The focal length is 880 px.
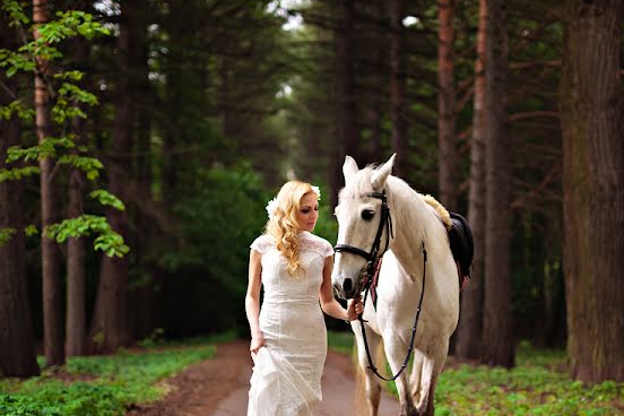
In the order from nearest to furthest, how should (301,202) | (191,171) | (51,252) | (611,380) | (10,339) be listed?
(301,202) < (611,380) < (10,339) < (51,252) < (191,171)

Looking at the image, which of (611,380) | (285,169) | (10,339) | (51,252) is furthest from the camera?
(285,169)

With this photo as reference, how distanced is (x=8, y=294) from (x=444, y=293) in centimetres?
1075

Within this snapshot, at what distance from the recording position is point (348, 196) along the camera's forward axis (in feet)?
21.4

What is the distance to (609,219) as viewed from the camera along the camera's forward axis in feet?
43.0

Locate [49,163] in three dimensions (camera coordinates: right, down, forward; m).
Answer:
(-5.83, -0.98, 20.11)

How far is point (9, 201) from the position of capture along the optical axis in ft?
53.2

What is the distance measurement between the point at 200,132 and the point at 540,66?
13316mm

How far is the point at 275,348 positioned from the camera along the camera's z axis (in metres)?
6.37

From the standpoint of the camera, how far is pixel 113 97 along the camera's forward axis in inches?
921

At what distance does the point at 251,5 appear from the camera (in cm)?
2352

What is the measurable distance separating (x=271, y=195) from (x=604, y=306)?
106 ft

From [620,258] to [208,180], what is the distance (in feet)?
81.0

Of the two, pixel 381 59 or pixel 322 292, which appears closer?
pixel 322 292

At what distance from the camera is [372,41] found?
3123cm

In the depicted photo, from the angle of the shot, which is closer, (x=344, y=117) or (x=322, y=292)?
(x=322, y=292)

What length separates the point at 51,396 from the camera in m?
11.4

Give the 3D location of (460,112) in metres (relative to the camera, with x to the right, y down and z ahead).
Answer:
(5.14, -3.30, 30.49)

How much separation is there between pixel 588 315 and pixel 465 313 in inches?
340

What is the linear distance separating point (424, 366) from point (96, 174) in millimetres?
6782

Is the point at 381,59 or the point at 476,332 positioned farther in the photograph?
the point at 381,59

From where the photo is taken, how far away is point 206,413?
13.6 meters

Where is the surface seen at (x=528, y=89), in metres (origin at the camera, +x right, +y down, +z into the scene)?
(5.42, -2.96, 22.02)
